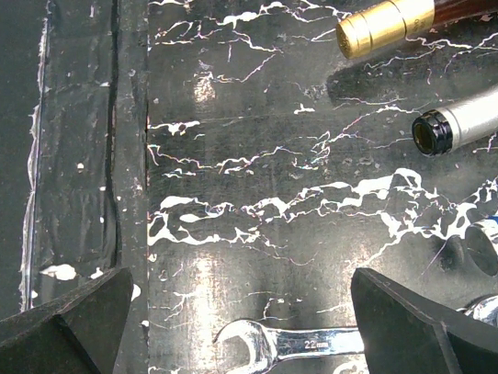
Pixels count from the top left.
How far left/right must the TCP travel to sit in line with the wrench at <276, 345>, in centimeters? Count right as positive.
2.4
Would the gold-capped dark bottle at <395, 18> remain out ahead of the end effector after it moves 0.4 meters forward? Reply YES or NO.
NO
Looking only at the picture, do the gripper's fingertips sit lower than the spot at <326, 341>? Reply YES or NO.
NO
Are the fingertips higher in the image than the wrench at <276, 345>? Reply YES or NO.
YES
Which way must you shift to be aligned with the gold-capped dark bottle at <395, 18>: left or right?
right
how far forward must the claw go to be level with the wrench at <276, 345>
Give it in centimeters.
3.8
